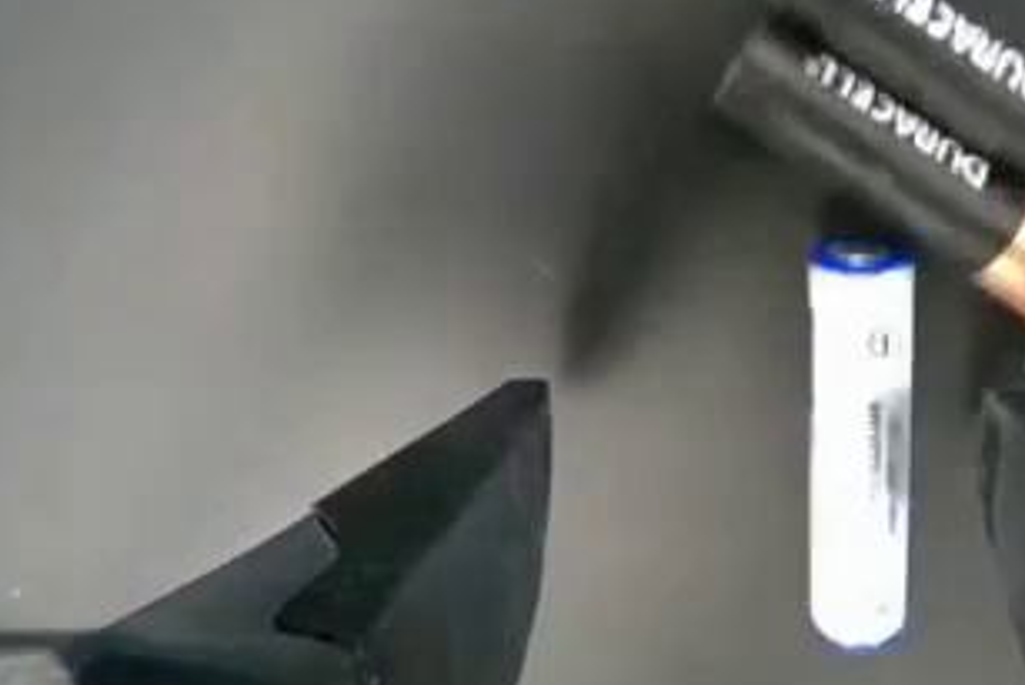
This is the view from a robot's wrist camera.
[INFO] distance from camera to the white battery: 106 mm
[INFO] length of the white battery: 42 mm
